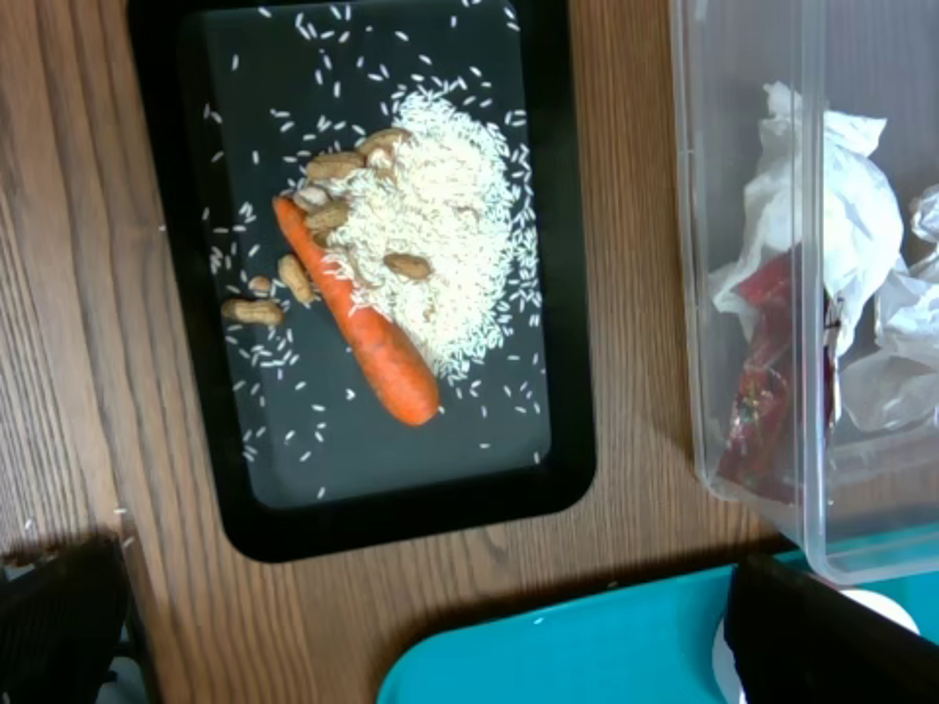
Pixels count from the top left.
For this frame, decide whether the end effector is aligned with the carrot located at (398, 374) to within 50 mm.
no

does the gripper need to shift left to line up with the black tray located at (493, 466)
no

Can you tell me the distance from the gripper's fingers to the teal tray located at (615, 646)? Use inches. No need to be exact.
approx. 14 in

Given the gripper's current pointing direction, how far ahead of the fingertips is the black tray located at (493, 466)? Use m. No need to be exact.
approx. 0.22 m

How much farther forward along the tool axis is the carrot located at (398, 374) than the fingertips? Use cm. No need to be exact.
approx. 21 cm

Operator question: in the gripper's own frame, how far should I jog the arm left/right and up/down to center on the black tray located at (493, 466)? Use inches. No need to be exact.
right: 1 in / down: 6 in

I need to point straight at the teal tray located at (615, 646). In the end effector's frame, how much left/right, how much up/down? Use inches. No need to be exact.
right: 5 in / down: 10 in

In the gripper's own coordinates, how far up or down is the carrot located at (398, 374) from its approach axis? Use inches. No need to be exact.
down: 3 in

